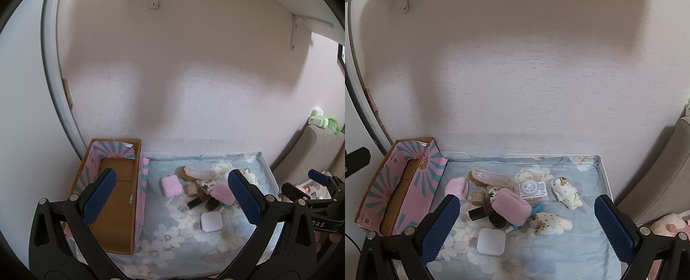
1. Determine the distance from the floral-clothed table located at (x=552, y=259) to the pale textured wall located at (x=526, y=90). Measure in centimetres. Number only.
34.3
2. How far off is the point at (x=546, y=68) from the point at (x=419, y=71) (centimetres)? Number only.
29.4
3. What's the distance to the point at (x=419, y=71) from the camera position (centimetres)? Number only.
30.7
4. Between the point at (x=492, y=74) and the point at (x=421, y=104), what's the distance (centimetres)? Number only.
22.4
